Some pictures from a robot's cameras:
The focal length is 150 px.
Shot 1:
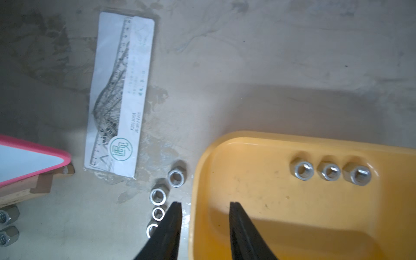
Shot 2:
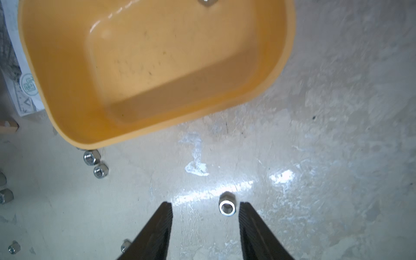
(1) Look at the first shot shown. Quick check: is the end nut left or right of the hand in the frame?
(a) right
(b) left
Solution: (a) right
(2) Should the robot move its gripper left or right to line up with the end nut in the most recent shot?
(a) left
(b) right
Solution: (a) left
